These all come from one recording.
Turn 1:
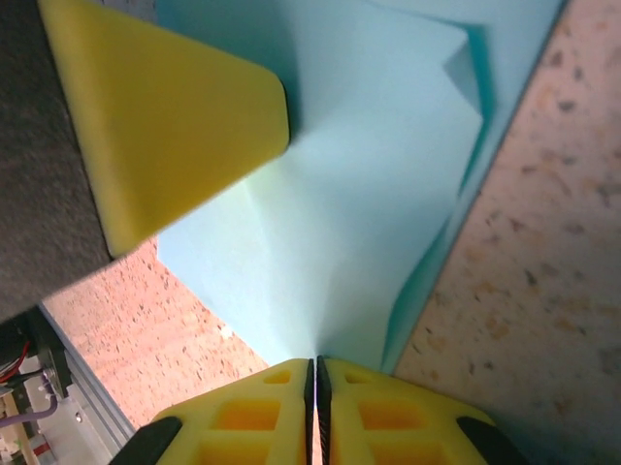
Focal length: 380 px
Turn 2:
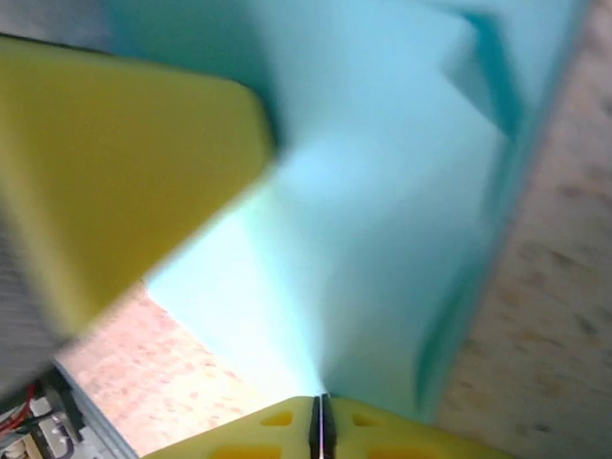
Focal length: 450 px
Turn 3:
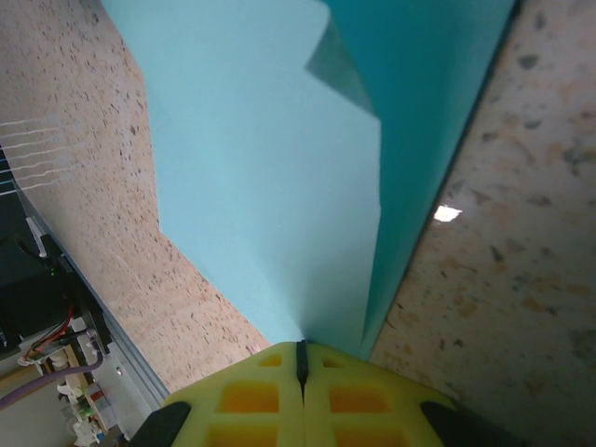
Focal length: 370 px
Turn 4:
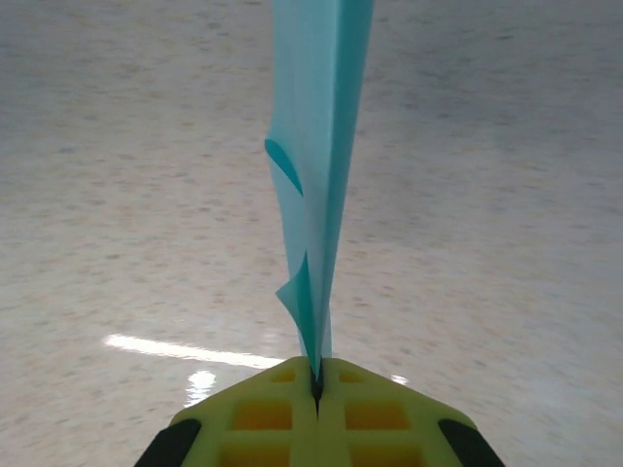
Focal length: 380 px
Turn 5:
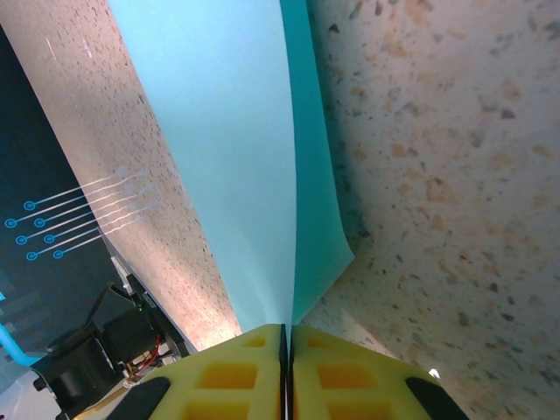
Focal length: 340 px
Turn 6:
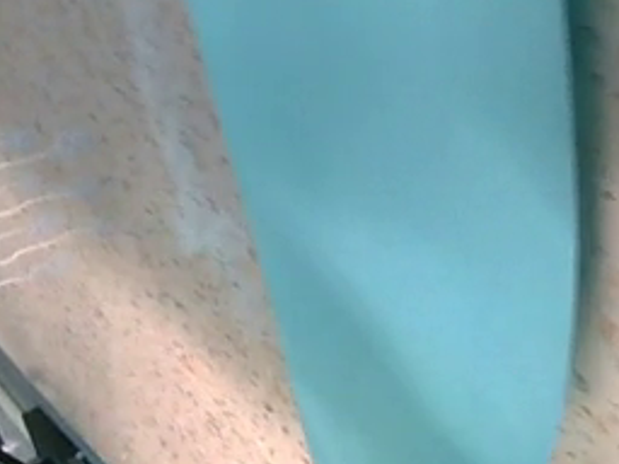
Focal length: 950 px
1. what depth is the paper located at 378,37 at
Maybe 0.144 metres.
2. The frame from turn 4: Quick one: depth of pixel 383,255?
Close to 0.245 metres.
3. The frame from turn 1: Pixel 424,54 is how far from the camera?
Roughly 0.057 metres from the viewpoint.
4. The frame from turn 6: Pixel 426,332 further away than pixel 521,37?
Yes
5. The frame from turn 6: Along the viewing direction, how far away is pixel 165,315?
Depth: 0.305 metres.
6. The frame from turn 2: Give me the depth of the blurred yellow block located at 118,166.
Estimated at 0.053 metres.
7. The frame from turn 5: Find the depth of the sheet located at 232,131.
0.096 metres from the camera.
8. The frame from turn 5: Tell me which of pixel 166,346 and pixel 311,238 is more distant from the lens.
Pixel 166,346 is further.
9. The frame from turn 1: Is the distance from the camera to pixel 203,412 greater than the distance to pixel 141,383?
No
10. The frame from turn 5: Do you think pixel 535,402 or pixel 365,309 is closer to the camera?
Pixel 535,402 is closest.
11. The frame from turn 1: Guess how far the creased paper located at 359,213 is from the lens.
Close to 0.073 metres.
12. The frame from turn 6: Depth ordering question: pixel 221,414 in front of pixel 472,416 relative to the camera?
No
